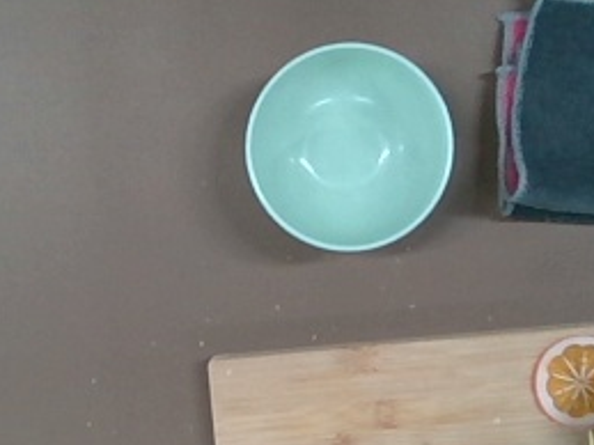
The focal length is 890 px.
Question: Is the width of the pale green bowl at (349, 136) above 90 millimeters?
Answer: yep

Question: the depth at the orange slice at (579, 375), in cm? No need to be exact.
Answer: It's roughly 56 centimeters from the lens.

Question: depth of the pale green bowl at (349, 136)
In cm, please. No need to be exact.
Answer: About 55 centimeters from the camera.

